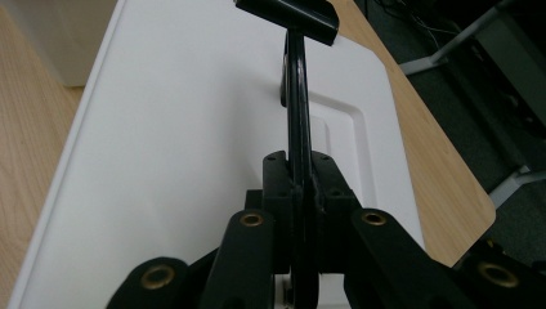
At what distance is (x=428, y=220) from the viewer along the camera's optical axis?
34.3 cm

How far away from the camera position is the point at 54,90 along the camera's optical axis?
253 mm

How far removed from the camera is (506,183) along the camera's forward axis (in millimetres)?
1434

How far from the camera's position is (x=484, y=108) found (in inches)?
63.31

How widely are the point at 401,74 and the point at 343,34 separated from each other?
0.357 feet

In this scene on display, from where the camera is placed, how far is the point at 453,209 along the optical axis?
1.197ft

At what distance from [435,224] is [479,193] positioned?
0.355ft

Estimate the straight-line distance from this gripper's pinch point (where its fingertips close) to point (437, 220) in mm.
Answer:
317

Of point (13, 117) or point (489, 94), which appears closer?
point (13, 117)

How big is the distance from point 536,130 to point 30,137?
2.249m

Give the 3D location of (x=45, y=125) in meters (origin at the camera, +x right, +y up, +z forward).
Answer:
(-0.196, 0.026, 0.240)

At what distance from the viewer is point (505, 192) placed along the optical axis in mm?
1405

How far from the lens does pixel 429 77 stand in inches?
59.79

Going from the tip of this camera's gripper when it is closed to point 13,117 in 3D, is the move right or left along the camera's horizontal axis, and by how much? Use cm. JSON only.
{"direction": "left", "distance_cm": 22.8}

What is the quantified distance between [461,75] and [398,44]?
46.4 centimetres

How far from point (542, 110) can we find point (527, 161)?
0.402 meters

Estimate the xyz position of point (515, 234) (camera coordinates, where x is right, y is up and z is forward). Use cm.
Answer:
(117.5, -38.4, 133.7)

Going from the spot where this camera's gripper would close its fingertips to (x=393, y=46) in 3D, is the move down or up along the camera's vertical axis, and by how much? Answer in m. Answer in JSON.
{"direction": "up", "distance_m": 0.593}

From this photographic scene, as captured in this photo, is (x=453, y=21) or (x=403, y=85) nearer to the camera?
(x=403, y=85)

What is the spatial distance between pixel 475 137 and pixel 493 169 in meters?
0.188

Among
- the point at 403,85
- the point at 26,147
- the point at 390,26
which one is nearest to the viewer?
the point at 26,147

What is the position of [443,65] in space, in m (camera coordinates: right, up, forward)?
(0.997, 0.524, 1.609)

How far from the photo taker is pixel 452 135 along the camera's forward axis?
56.05 inches

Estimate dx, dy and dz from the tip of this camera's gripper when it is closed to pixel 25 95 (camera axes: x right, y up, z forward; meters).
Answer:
(-0.225, 0.060, 0.131)

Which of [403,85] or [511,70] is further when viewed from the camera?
[511,70]

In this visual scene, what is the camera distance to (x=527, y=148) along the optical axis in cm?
162.4

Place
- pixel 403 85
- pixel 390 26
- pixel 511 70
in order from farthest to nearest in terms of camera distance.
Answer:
pixel 390 26
pixel 511 70
pixel 403 85
